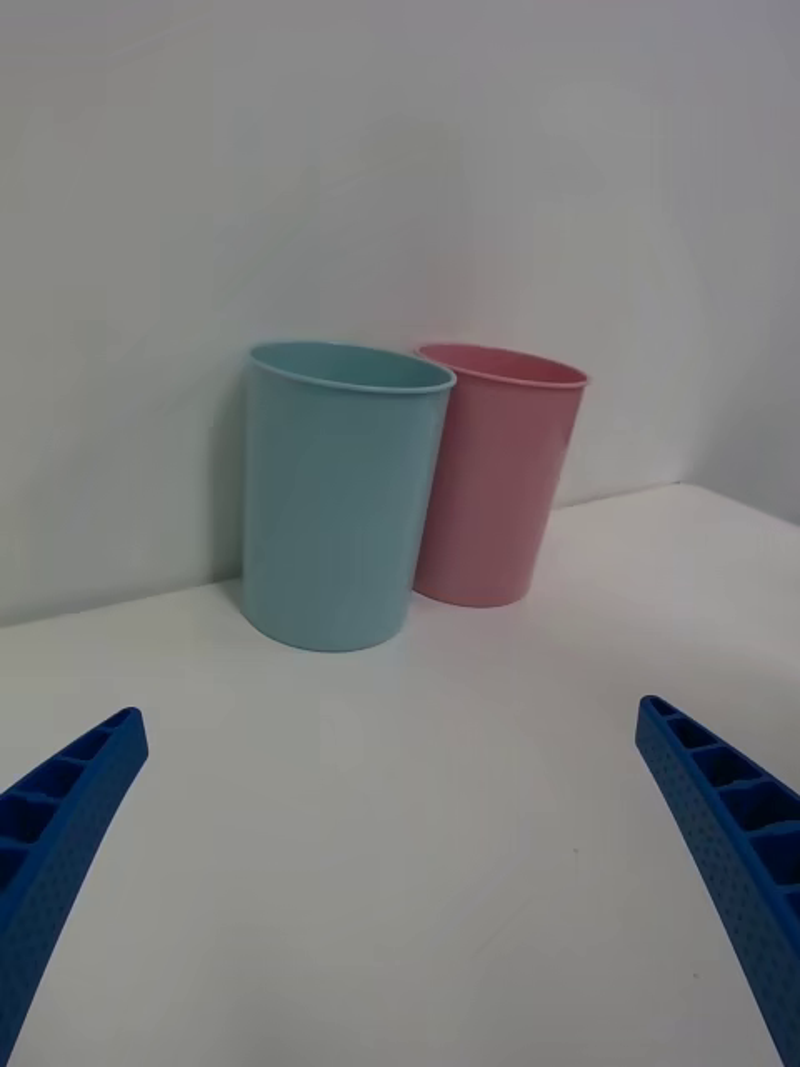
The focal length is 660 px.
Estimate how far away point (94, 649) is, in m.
0.508
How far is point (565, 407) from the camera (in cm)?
58.2
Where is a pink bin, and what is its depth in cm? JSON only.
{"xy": [492, 474], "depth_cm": 58.5}
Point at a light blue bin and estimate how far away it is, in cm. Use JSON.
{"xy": [339, 492], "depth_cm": 48.7}
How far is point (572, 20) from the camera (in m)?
0.602
